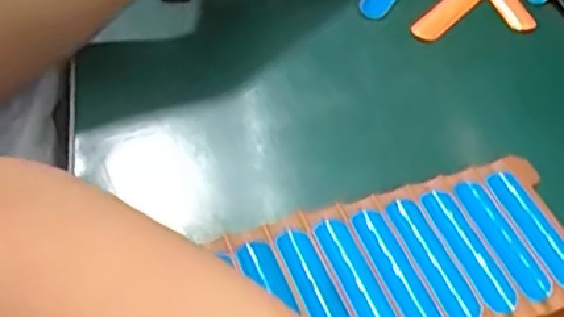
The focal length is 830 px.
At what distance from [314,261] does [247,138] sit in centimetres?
7.5

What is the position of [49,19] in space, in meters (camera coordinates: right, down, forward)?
(-0.111, -0.067, 0.408)

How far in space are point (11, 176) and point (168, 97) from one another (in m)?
0.180

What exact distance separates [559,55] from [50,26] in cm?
26.1

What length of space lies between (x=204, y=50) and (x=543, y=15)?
19.1 cm

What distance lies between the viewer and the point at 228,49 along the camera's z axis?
426 millimetres

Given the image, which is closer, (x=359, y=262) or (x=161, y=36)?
(x=359, y=262)

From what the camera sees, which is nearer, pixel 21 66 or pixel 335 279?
pixel 335 279

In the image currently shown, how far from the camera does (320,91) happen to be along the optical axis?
16.26 inches

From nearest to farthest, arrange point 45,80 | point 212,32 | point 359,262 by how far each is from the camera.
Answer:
1. point 359,262
2. point 45,80
3. point 212,32

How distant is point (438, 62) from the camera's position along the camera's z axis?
1.387 ft

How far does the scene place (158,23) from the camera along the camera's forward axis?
0.417m

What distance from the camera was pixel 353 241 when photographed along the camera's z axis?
330 millimetres

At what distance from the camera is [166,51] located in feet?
1.375

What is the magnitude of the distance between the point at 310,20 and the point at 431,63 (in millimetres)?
72

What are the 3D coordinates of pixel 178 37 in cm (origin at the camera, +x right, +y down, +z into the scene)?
(-5.2, -6.1, 42.5)

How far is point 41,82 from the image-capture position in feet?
1.289

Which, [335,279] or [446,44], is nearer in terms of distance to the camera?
[335,279]

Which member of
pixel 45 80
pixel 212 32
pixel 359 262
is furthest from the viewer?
pixel 212 32

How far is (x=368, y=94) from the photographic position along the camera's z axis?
16.15 inches

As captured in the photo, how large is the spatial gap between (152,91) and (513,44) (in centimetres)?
19.2

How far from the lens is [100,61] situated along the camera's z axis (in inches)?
15.86

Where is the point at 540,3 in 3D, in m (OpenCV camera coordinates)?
(0.147, -0.089, 0.461)
